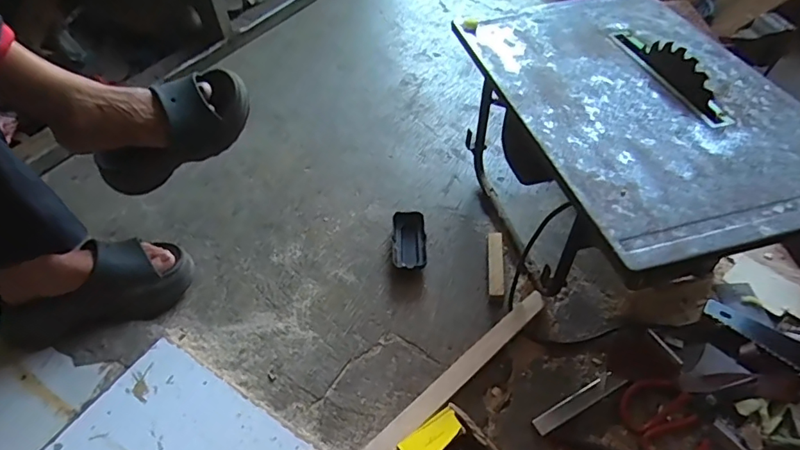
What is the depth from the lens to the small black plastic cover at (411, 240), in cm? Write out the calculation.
Opposite edges: (409, 212), (410, 270)
Physical size across the view ≈ 9.2 cm
Apparent size = √((410 - 409)² + (270 - 212)²) = 58 px
Focal length ≈ 480 px
Distance = focal length · physical size / apparent size = 480 · 9.2 / 58 = 76.1 cm
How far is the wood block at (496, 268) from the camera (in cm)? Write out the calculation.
Opposite edges: (494, 232), (496, 296)
Physical size across the view ≈ 9.7 cm
Apparent size = √((496 - 494)² + (296 - 232)²) = 64 px
Distance = focal length · physical size / apparent size = 480 · 9.7 / 64 = 72.8 cm
